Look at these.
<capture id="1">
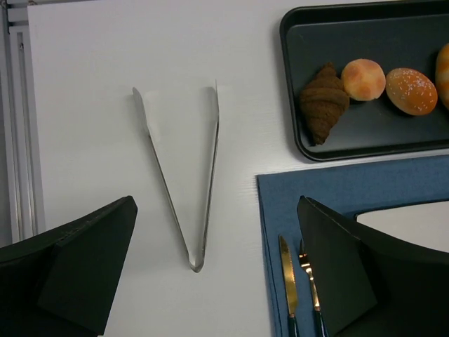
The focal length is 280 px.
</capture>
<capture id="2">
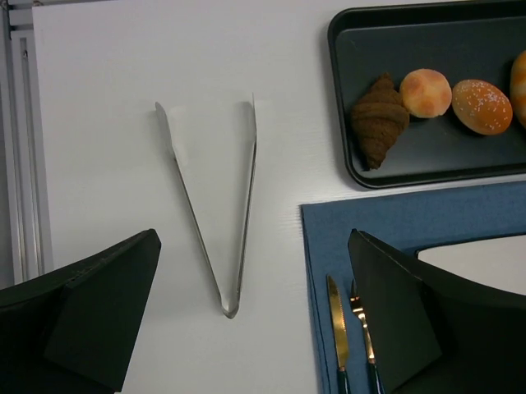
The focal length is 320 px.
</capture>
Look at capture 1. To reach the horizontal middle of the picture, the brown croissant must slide left.
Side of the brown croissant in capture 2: right.
